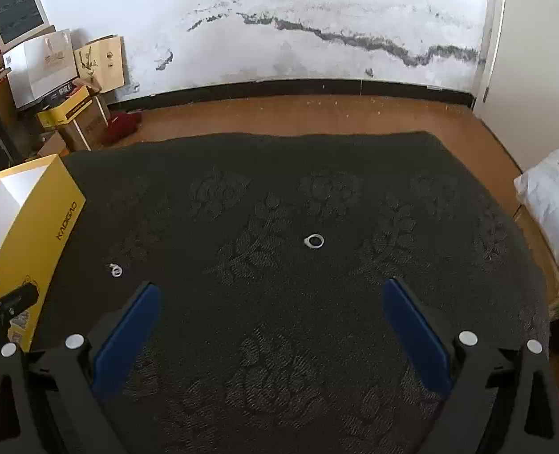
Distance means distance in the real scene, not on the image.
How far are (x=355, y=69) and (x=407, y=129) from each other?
1.534ft

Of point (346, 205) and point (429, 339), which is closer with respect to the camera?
point (429, 339)

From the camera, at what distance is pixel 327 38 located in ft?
3.952

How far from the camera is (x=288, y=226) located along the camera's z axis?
335 millimetres

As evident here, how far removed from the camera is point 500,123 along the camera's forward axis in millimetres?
1109

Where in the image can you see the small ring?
[116, 271]

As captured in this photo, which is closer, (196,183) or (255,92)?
(196,183)

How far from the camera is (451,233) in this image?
1.009ft

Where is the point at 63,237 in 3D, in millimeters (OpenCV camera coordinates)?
(-336, 23, 327)

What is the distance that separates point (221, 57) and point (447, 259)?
152.3cm

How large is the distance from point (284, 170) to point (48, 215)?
1.213ft

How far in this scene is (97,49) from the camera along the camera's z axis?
41.01 inches

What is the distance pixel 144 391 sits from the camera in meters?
0.214

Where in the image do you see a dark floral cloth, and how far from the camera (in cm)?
[272,360], 23.7 cm

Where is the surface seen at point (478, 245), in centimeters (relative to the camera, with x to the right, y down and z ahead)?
(26.4, 3.0, 29.1)

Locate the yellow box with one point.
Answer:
(49, 217)

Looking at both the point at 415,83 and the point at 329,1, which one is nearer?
the point at 329,1

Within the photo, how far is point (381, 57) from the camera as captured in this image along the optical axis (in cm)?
125.3

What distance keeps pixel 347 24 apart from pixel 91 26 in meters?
1.546

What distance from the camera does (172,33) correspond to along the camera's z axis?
1163 mm
